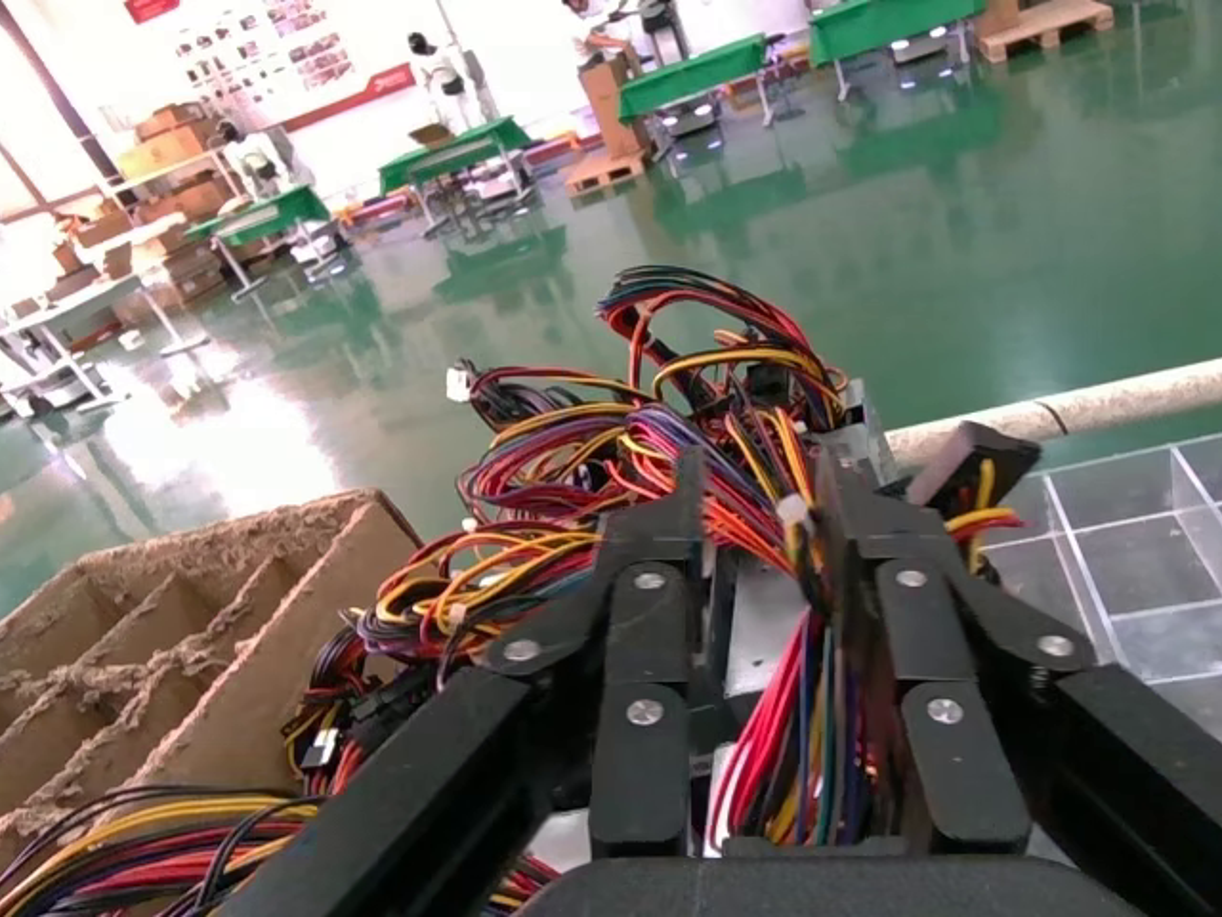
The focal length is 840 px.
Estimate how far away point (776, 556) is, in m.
0.31
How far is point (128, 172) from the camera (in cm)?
646.9
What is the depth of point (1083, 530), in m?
0.52
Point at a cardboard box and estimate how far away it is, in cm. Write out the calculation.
Pixel: (184, 142)
Edges: (119, 169), (213, 131)
Size in pixels = sqrt((213 - 119)^2 + (169 - 131)^2) = 101 px
Real size ≈ 75.4 cm
Distance = focal length * real size / size in pixels = 840 * 75.4 / 101 = 627.1 cm
